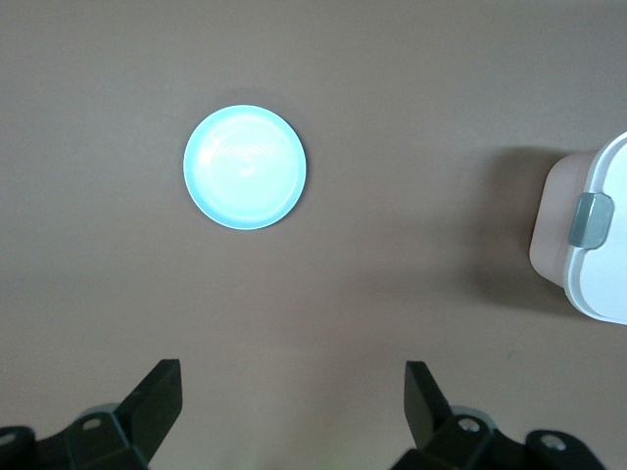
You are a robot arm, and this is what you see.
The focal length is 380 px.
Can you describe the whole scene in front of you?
I'm looking at a plain greyish surface with a round, pale blue dish on it, left of centre. At the right edge, partly out of view, is a white container with a rounded lid and a grey-green clip. The two black fingers of my gripper show at the bottom of the view.
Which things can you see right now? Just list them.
Pale blue round dish, white clip-lid container, black gripper fingers.
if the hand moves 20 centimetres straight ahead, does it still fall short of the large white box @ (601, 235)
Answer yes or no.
yes
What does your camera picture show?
It shows a pale blue round dish and a partly visible white lidded container on a plain greyish surface, with my black gripper fingers at the bottom.
